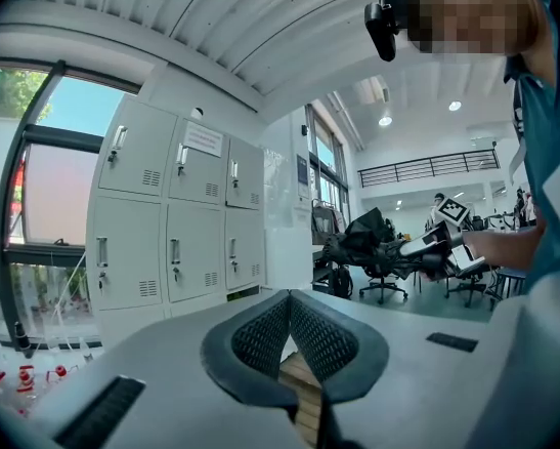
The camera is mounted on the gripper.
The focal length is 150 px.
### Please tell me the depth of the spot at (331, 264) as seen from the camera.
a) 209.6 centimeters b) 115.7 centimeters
a)

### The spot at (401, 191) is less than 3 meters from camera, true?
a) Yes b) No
b)

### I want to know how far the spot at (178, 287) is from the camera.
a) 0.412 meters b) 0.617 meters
b)

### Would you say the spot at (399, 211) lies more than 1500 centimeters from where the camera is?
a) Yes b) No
b)

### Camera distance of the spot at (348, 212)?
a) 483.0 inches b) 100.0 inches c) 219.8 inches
c)

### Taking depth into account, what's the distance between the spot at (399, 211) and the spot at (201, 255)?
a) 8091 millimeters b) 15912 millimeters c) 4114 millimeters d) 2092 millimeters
a)

